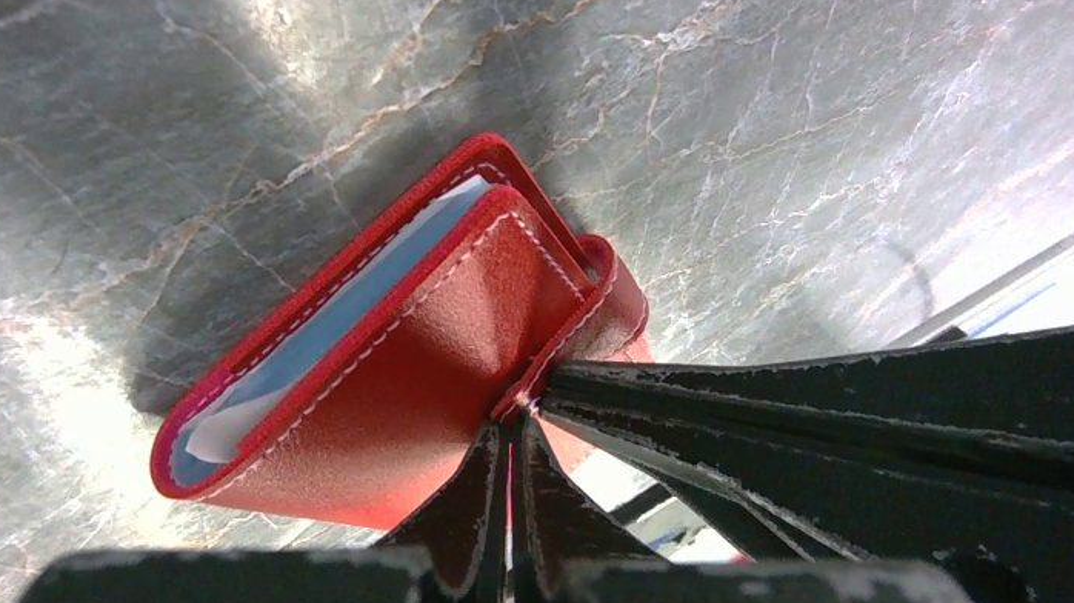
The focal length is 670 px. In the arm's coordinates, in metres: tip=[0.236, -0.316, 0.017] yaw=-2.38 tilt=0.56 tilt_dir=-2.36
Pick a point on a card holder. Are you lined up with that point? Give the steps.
Card holder: at (323, 428)
Spot straight below the gripper: (475, 379)
Error right in the picture ≈ -0.038 m
Error up in the picture ≈ 0.034 m (as if seen from straight overhead; perspective puts the point's pixel below the landing spot)
Picture right, in the arm's axes = (cos(yaw), sin(yaw)) = (cos(-2.38), sin(-2.38)) = (-0.724, -0.690)
Picture up, in the arm's axes = (-sin(yaw), cos(yaw)) = (0.690, -0.724)
Move = error right * picture right + error up * picture up = -0.038 * (-0.724, -0.690) + 0.034 * (0.690, -0.724) = (0.051, 0.002) m
Goal = tip + move = (0.236, -0.316) + (0.051, 0.002) = (0.287, -0.314) m
Distance to move = sqrt(0.051^2 + 0.002^2) = 0.051 m
Lined up (within 0.02 m)? 0.051 >= 0.02, so no
